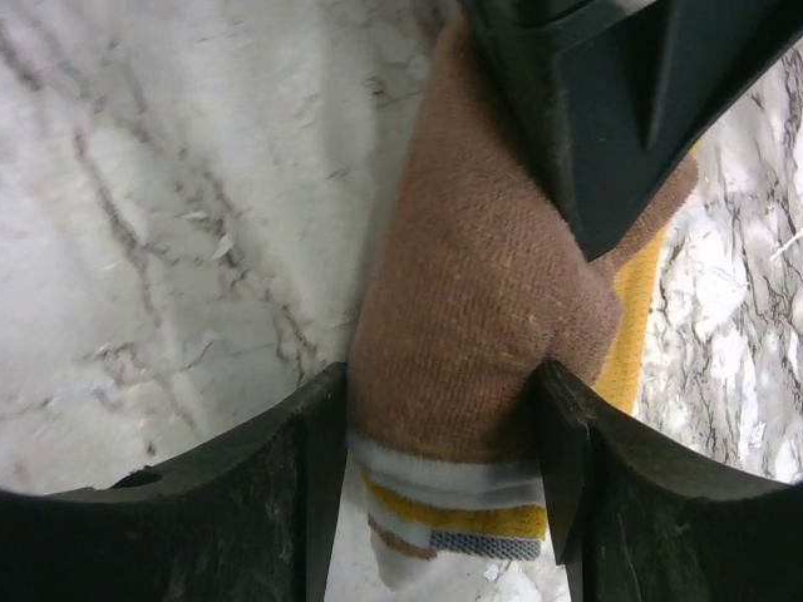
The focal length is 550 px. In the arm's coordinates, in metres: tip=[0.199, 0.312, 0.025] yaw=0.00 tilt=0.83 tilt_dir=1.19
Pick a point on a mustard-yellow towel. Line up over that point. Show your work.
Mustard-yellow towel: pixel (473, 277)
Going straight down, the gripper lands at: (444, 371)
Error right in the image ≈ -0.002 m
Error up in the image ≈ 0.028 m
Image right, in the arm's axes = (cos(yaw), sin(yaw)) = (cos(0.00), sin(0.00)) = (1.000, 0.000)
Image up, in the arm's axes = (-sin(yaw), cos(yaw)) = (0.000, 1.000)
Move = error right * image right + error up * image up = -0.002 * (1.000, 0.000) + 0.028 * (0.000, 1.000) = (-0.002, 0.028) m
Target = tip + move = (0.199, 0.312) + (-0.002, 0.028) = (0.197, 0.340) m
Length of the move = sqrt((-0.002)^2 + 0.028^2) = 0.028 m
Lined up before moving (within 0.02 m)? 0.028 >= 0.02, so no
